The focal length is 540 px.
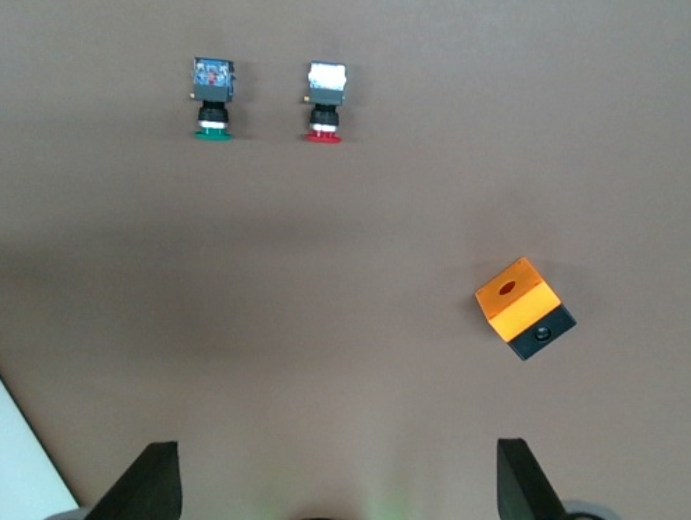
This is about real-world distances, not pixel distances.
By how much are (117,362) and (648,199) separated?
653 mm

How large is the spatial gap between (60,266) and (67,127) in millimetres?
159

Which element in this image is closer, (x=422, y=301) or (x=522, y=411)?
(x=422, y=301)

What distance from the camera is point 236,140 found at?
1.890 feet

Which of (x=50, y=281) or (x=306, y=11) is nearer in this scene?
(x=306, y=11)

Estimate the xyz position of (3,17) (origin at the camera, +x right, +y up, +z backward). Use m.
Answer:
(-0.334, 0.237, -0.539)

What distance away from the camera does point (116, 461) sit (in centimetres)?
72.7

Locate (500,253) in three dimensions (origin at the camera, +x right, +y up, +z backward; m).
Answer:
(0.179, 0.007, -0.613)

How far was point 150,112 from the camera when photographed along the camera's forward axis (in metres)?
0.568

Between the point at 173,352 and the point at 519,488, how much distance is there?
1.978ft

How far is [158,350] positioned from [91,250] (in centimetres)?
14.1

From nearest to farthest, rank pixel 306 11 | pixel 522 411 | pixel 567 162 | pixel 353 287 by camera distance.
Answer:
pixel 306 11, pixel 567 162, pixel 353 287, pixel 522 411

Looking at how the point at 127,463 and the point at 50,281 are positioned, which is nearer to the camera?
the point at 50,281

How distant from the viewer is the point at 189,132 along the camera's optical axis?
574 mm

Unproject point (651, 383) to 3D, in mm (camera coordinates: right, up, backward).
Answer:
(391, -158, -669)

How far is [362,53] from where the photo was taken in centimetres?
54.3

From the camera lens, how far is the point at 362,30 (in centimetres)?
53.5

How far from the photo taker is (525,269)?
1.929ft

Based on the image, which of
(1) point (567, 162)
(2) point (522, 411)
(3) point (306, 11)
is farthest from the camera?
(2) point (522, 411)

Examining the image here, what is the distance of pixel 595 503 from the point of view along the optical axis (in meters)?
0.740

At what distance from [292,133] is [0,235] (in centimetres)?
34.9

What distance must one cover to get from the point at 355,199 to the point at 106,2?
1.024ft

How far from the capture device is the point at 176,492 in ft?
0.504
